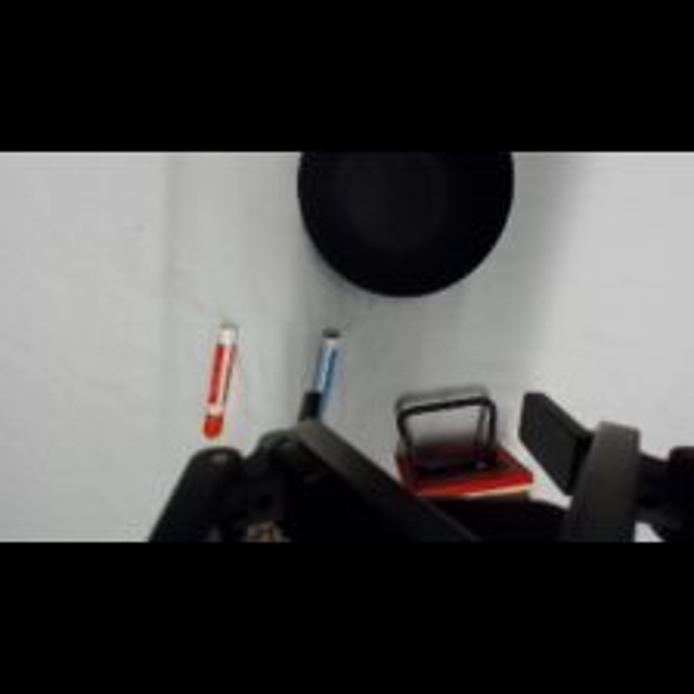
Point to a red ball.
red ball not found
Checking: how far is the red pen from my camera right now?
38 centimetres
Find a bowl and give the pixel.
(407, 218)
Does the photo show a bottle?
no
Let me check the distance from the blue pen at pixel (326, 373) to the surface at (528, 283).
23 centimetres
If you stretched a string from the surface at (206, 460) straight to the surface at (165, 357), how long would it be?
33 centimetres
